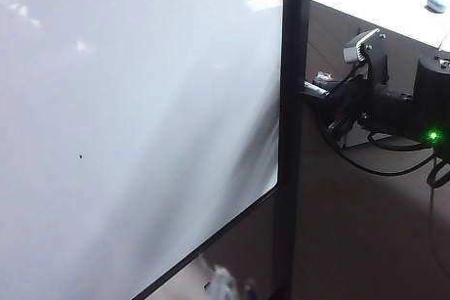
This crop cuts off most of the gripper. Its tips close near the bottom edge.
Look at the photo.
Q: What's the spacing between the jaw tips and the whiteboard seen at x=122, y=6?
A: 34.3 cm
